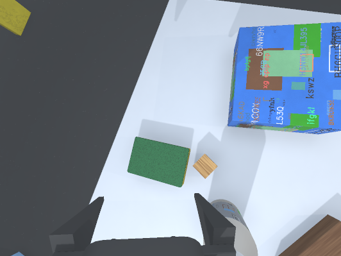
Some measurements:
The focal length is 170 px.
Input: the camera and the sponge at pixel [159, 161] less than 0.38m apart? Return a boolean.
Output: True
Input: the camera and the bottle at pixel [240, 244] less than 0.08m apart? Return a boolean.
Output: False
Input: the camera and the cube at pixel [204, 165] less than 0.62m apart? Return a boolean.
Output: True
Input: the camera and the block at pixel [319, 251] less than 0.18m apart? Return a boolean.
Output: False
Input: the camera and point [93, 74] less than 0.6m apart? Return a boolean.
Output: False
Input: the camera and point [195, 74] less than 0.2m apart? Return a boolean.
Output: False
